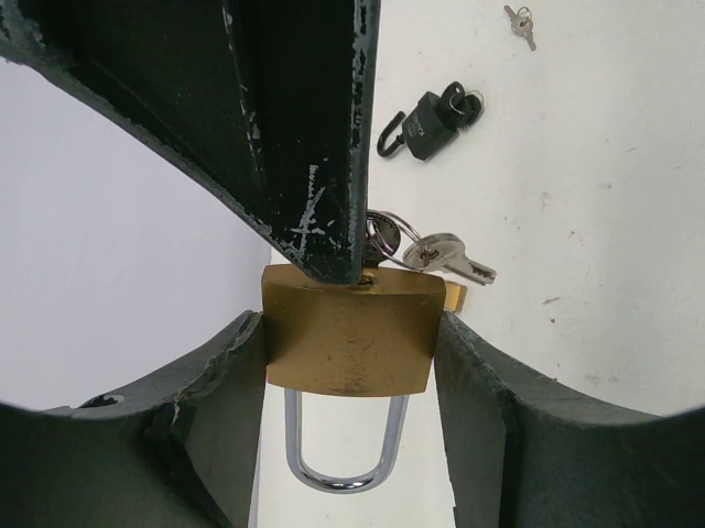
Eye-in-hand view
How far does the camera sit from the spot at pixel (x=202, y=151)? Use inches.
4 in
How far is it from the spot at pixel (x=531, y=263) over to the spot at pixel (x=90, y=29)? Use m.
0.36 m
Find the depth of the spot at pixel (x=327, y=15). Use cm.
7 cm
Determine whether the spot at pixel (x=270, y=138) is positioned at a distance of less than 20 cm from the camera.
Yes
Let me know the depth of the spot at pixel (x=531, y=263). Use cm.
37 cm
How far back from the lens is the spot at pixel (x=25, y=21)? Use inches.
3 in
